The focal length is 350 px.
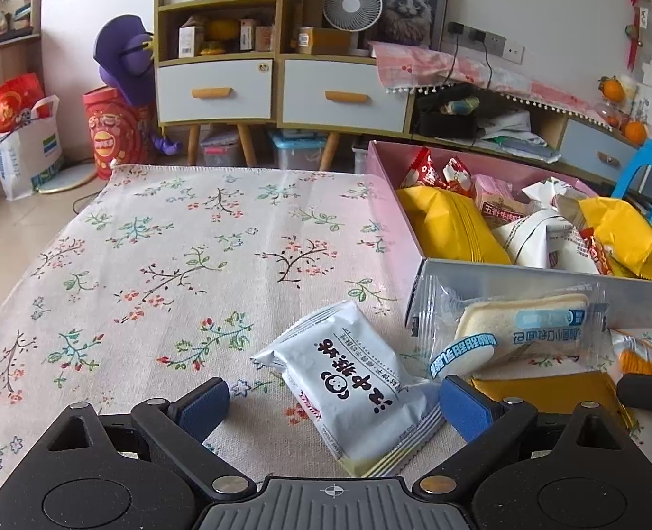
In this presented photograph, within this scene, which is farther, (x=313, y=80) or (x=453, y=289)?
(x=313, y=80)

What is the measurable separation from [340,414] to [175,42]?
1182 millimetres

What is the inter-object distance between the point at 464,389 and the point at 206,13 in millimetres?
1269

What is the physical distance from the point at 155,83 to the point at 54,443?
3.718 feet

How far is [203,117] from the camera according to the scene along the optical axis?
97.8cm

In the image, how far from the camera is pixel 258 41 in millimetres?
959

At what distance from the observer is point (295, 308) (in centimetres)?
20.1

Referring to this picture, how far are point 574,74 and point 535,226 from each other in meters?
1.41

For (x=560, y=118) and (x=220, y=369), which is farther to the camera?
(x=560, y=118)

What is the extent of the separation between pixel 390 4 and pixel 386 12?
0.115 ft

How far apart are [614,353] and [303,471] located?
0.21 metres

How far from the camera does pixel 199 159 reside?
1.14m

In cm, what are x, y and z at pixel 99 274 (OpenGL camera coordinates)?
(-16.0, -0.3, -21.4)

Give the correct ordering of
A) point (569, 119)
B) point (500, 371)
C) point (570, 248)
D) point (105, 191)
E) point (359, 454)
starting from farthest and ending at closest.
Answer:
point (569, 119) > point (105, 191) > point (570, 248) > point (500, 371) > point (359, 454)

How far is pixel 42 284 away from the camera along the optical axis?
0.20 m

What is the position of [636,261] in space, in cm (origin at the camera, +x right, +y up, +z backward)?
(22.3, 0.9, -18.2)

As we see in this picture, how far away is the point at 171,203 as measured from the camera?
29.6cm

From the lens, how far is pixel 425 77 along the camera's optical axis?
0.89m

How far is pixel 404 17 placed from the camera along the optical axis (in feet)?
3.24

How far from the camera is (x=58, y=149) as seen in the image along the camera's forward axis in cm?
114.3

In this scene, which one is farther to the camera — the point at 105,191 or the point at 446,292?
the point at 105,191

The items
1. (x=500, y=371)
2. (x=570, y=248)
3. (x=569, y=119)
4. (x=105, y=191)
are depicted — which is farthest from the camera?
(x=569, y=119)

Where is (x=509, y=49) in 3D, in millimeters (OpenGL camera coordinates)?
(679, 837, -1024)
